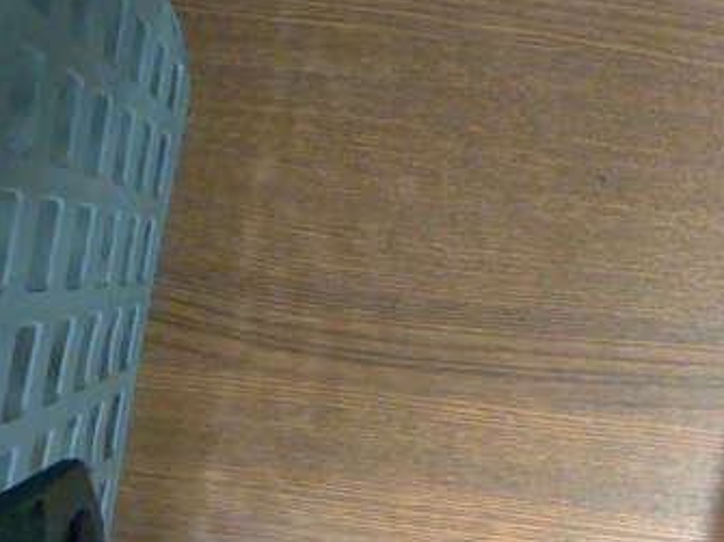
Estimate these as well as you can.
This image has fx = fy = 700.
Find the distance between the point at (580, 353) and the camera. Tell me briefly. Around 33.2 cm.
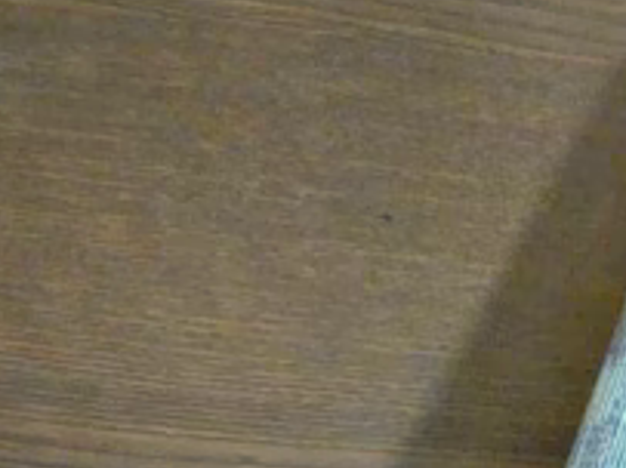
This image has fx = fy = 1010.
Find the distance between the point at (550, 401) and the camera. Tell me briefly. Around 35.4 cm.
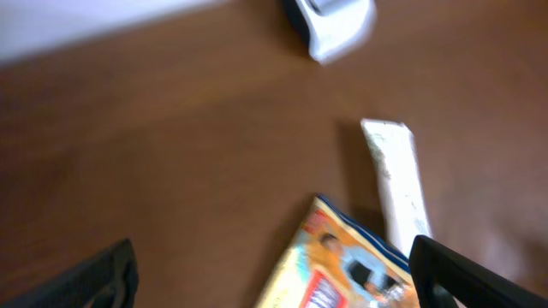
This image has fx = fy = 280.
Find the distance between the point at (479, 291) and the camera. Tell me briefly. Around 6.4 cm.
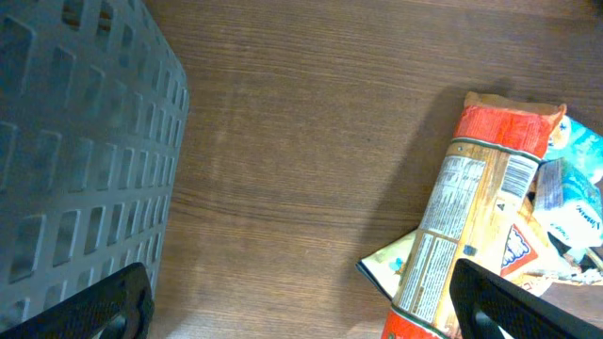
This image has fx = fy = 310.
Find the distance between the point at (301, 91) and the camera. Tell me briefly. Around 34.8 cm.
